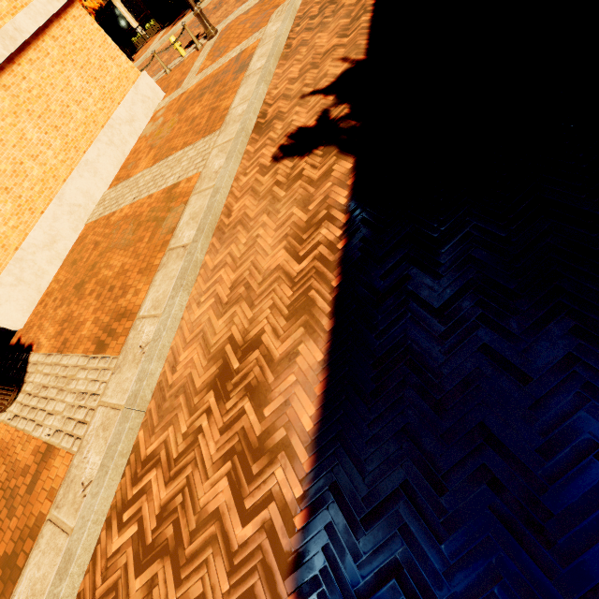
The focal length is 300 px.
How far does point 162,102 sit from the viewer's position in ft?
34.8

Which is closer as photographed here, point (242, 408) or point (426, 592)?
point (426, 592)

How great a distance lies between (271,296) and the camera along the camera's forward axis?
3.44 m

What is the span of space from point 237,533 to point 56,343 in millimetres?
5410

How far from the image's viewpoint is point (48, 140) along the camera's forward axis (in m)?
8.05

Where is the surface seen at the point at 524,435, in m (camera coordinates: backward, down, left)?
(-1.78, 0.81, -1.34)

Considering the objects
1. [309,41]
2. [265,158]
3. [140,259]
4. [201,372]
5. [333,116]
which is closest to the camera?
[201,372]

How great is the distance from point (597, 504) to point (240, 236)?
4.18 metres

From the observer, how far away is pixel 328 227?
11.4 ft

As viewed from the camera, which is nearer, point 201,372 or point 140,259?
point 201,372

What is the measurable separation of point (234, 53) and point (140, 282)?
25.1 feet

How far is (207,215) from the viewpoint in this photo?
4836 millimetres

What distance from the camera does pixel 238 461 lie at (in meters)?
2.69

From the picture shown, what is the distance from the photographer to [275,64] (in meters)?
6.77

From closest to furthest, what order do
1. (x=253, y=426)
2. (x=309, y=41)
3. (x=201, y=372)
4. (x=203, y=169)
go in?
(x=253, y=426), (x=201, y=372), (x=203, y=169), (x=309, y=41)

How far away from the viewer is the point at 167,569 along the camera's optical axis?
256 centimetres

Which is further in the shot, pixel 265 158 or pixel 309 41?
pixel 309 41

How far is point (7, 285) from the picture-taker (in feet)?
23.1

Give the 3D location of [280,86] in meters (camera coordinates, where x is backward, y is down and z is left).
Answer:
(-6.12, -4.35, 0.39)

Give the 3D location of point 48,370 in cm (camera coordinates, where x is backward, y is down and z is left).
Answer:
(-530, 125, 444)

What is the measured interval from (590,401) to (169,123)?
10720 millimetres

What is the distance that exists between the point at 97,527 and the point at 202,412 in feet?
5.27

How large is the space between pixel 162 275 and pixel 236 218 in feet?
4.83
